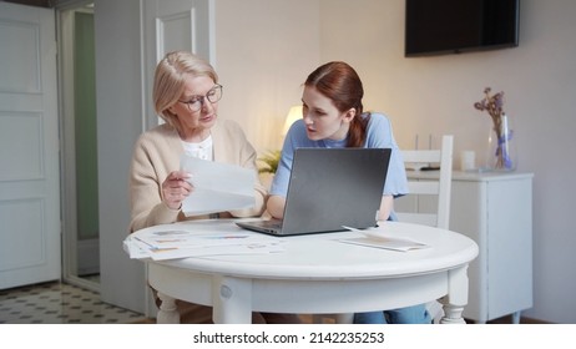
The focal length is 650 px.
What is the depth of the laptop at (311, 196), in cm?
146.7
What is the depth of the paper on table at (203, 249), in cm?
138.5
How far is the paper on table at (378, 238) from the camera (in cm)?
142.9
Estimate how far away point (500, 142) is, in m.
3.086
